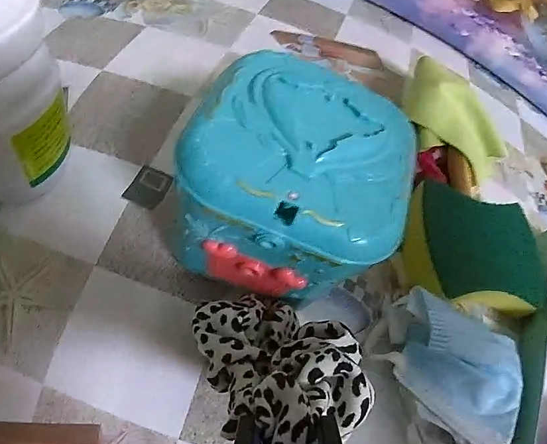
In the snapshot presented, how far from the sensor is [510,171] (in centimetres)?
31.4

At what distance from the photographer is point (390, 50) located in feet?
1.123

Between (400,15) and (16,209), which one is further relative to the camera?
(400,15)

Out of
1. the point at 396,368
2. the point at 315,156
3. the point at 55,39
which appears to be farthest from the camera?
the point at 55,39

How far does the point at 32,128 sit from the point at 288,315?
13.6 centimetres

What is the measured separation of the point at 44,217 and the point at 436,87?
25.1 centimetres

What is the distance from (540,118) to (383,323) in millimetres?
354

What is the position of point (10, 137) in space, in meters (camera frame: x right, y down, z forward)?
(-0.110, -0.043, 0.146)

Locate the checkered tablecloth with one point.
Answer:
[19,300]

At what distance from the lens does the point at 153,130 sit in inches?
9.12

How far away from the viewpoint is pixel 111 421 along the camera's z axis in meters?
0.152

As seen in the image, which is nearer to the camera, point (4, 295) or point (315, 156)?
point (315, 156)

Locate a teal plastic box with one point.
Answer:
(294, 167)

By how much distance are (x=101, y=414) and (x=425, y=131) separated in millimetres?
242

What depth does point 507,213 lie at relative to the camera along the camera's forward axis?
24.2cm

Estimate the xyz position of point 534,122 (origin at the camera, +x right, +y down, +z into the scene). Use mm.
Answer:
(281, -128, 377)

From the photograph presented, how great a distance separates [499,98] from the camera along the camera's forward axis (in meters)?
0.370

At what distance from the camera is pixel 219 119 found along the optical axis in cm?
13.3

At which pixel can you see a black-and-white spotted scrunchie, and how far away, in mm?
(284, 366), 126 mm

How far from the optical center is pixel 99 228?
19.5 centimetres
